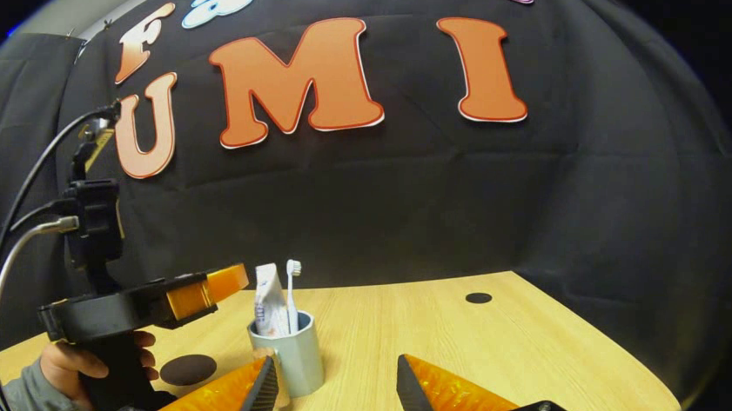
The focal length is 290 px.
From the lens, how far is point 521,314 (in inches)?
14.16

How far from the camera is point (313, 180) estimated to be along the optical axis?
0.604 metres

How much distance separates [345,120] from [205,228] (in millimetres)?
473

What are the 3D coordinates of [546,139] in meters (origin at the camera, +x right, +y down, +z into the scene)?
(0.415, -0.186, 0.528)

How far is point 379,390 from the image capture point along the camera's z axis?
0.777 ft

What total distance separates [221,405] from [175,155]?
74.5 centimetres

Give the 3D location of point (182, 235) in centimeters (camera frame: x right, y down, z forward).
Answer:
(-51.4, 8.0, 66.1)

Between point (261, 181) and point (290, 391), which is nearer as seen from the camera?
point (290, 391)

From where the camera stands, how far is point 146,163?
0.620m

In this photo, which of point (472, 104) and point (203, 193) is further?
point (203, 193)

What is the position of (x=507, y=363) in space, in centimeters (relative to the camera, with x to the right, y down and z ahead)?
(17.4, 19.8, 24.6)

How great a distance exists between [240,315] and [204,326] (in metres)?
0.081

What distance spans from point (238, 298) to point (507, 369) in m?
0.607

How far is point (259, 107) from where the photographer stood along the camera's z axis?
1.879 feet

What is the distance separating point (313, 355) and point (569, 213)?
66.0 cm

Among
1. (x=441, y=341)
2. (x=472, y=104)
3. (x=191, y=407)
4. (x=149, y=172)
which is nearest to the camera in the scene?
(x=191, y=407)

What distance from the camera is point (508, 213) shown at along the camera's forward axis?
1.902 feet

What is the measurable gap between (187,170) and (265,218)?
0.268 metres

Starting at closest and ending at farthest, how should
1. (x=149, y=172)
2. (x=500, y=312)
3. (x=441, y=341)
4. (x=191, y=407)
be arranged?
(x=191, y=407) < (x=441, y=341) < (x=500, y=312) < (x=149, y=172)

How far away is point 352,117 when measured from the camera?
564 millimetres

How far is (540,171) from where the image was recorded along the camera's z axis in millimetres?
547

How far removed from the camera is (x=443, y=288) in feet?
1.798

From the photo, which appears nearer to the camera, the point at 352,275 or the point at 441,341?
the point at 441,341
